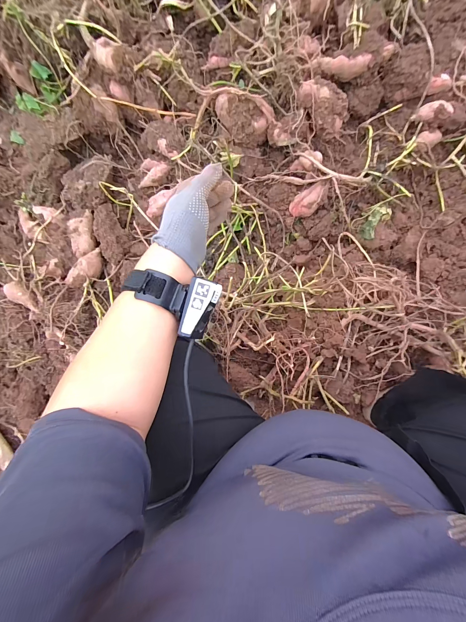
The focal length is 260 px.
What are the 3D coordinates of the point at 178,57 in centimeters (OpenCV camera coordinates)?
(-13.1, -60.7, 62.1)

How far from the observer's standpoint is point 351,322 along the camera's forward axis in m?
0.693

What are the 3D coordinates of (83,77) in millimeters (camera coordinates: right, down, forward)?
(-359, -560, 623)

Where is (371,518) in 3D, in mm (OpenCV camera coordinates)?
(93, 138, 173)

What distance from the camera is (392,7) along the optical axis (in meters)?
0.608

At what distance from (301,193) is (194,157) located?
29.5cm

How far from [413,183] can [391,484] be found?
2.468ft

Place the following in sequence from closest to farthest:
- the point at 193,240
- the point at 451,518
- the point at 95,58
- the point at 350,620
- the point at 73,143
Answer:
the point at 350,620, the point at 451,518, the point at 193,240, the point at 95,58, the point at 73,143

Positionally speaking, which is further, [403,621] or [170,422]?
[170,422]

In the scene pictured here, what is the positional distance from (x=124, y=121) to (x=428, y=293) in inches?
36.54

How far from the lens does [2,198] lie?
890mm

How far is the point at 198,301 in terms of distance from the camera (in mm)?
290

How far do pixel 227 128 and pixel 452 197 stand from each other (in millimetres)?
601

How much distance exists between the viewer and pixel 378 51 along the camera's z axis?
0.588 metres

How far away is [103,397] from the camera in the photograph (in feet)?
0.828

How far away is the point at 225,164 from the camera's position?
2.243ft

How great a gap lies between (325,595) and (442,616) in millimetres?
59

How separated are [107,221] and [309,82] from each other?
57.0 cm

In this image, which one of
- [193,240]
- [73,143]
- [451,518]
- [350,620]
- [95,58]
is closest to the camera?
[350,620]

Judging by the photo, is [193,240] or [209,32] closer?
[193,240]

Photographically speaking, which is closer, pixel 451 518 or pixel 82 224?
pixel 451 518

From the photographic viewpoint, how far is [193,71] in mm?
654

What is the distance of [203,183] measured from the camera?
0.317 meters
